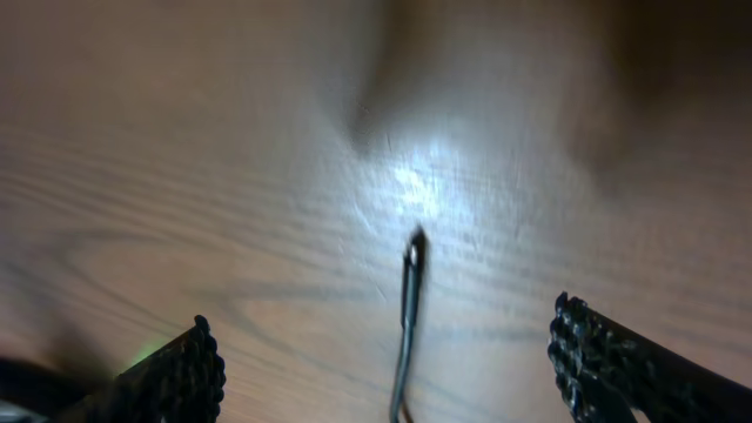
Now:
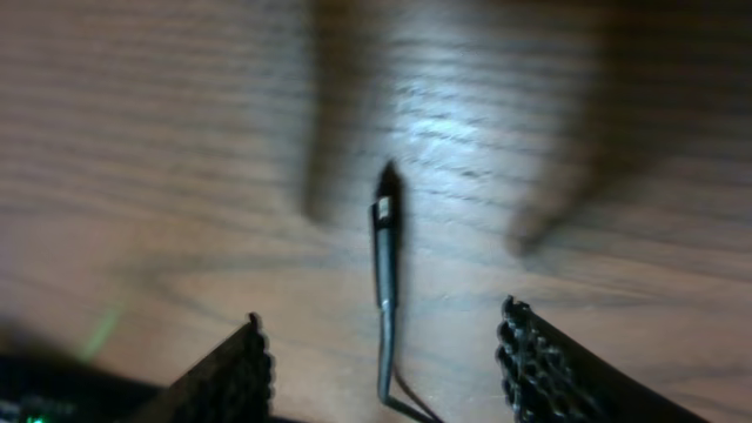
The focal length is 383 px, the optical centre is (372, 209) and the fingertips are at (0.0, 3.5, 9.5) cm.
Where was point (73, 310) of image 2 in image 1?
[136, 325]
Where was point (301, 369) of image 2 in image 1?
[324, 396]
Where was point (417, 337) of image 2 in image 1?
[426, 367]
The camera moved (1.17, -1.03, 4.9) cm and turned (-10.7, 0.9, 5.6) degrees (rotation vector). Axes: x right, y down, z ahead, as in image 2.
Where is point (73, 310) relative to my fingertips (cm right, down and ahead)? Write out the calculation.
Same point in image 1: (136, 325)
Lens distortion: small
Without the rotation = (136, 325) rotated by (10.7, -0.9, -5.6) degrees = (147, 273)
Disparity in x = 147 − 73 = 74 px
Pixels from centre = 147 − 372 = -225 px
Depth = (focal length × move right − pixels from centre × move ahead) ÷ disparity = (383 × 1.17 − (-225) × 4.9) ÷ 74 = (448.11 − (-1102.5)) ÷ 74 = 1550.61 ÷ 74 = 21.0 cm
Right of the camera ≈ -16.7 cm
Down from the camera ≈ 5.6 cm
From the fingertips = (right, down, depth) − fingertips = (-16.7, 5.6, 21.0) − (0.0, 3.5, 9.5) = (-16.7, 2.1, 11.5) cm
Between the fingers? no
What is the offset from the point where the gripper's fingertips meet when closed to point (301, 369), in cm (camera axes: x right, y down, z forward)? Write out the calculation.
Same point in image 1: (324, 396)
Lens distortion: small
Without the rotation = (324, 396) rotated by (10.7, -0.9, -5.6) degrees = (335, 318)
Disparity in y = 318 − 369 = -51 px
Pixels from centre = 318 − 209 = 109 px
Depth = (focal length × move down − pixels from centre × move ahead) ÷ disparity = (383 × (-1.03) − 109 × 4.9) ÷ (-51) = (-394.49 − 534.1) ÷ (-51) = -928.59 ÷ (-51) = 18.2 cm
Right of the camera = (x − centre x) × depth ÷ focal length = (301 − 372) × 18.2 ÷ 383 = -3.4 cm
Down from the camera = (y − centre y) × depth ÷ focal length = (369 − 209) × 18.2 ÷ 383 = 7.6 cm
From the fingertips = (right, down, depth) − fingertips = (-3.4, 7.6, 18.2) − (0.0, 3.5, 9.5) = (-3.4, 4.1, 8.7) cm
Between the fingers? no
